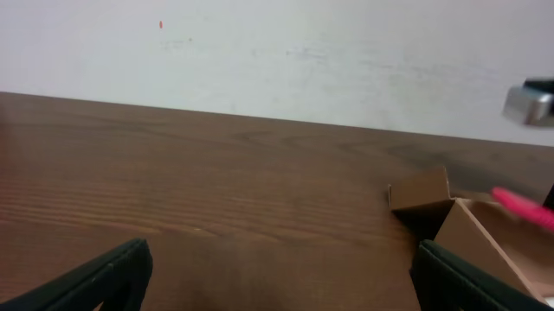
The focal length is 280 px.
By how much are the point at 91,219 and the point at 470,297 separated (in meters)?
0.362

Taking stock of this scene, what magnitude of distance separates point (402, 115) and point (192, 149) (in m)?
0.439

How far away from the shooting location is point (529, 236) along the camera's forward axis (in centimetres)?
26.5

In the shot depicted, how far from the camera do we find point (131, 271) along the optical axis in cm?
8.5

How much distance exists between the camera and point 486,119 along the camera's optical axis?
0.609 metres

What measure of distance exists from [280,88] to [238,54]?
4.11 inches

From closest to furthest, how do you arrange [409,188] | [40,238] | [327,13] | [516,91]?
[516,91]
[40,238]
[409,188]
[327,13]

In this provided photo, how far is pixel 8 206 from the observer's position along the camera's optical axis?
318 mm

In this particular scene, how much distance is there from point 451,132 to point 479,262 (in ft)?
1.596

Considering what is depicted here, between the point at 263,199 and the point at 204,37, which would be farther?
the point at 204,37

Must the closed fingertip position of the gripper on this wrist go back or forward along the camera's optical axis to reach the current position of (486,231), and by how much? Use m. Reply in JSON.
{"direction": "forward", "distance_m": 0.125}

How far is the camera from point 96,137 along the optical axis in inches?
18.40

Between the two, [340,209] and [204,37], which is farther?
[204,37]

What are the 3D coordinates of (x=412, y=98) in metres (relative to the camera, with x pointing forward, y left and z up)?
(0.586, -0.279, 0.119)

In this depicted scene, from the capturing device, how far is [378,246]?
33.4cm

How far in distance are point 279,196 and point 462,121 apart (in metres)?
0.476

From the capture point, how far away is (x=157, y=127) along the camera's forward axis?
0.526 metres

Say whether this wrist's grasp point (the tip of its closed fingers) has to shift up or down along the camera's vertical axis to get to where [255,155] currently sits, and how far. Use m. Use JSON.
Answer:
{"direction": "up", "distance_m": 0.035}

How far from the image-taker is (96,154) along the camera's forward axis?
0.428 metres

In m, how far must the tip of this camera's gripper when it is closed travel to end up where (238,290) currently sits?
0.198

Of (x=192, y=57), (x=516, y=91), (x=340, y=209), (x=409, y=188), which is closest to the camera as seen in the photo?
(x=516, y=91)

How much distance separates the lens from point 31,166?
1.265 feet

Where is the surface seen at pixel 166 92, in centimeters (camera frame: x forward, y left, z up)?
(58.3, 23.3, 13.1)

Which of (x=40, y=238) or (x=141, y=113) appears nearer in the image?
(x=40, y=238)

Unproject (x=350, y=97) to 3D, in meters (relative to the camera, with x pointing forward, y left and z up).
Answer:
(0.584, -0.148, 0.122)

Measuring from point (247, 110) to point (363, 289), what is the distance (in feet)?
1.385

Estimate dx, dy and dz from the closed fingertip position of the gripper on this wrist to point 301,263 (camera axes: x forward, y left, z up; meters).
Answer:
(0.206, -0.025, -0.082)
